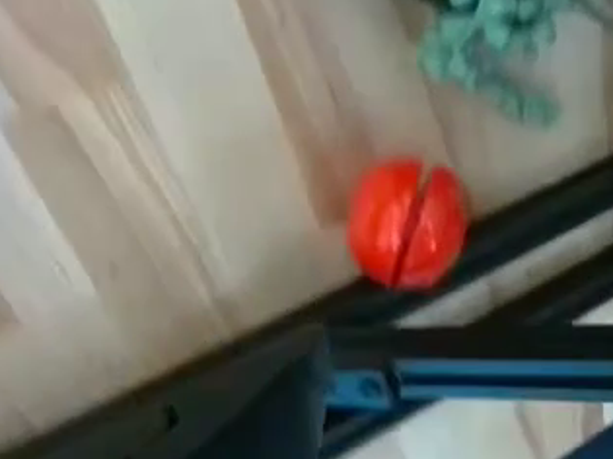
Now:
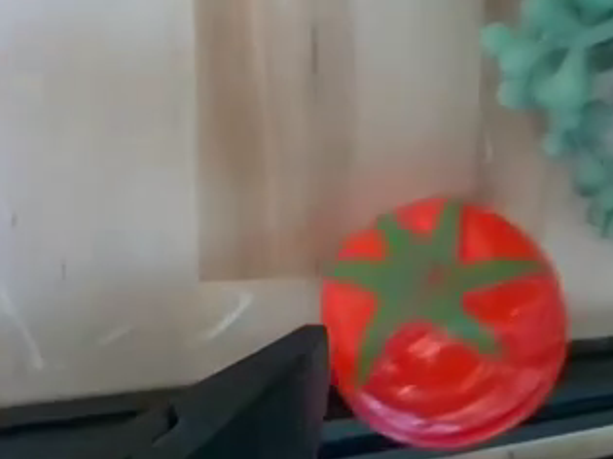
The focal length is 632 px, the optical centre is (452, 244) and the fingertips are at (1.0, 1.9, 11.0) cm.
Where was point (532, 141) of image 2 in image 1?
[459, 90]
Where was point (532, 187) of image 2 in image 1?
[470, 115]
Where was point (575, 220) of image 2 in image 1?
[503, 121]
